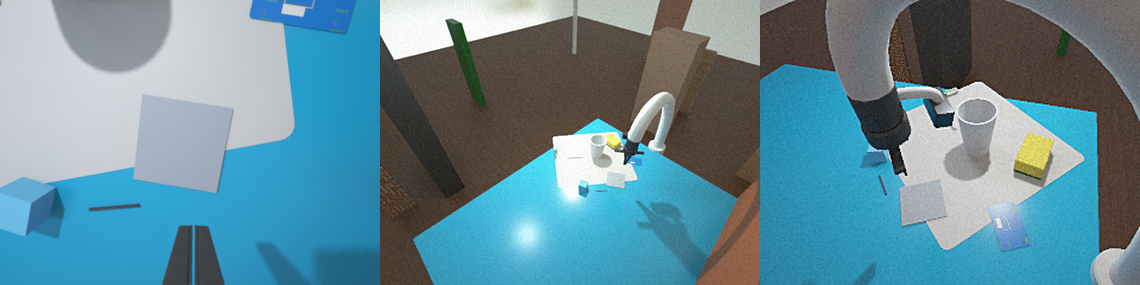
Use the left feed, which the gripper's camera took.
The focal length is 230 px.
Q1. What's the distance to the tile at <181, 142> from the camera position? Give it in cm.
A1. 23.1cm

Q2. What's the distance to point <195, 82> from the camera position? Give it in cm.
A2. 22.0cm

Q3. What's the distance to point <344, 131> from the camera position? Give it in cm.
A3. 22.3cm

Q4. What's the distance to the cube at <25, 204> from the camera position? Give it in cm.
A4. 21.7cm

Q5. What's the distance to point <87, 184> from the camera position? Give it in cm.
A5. 25.1cm

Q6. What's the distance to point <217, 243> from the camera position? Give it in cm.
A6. 25.7cm

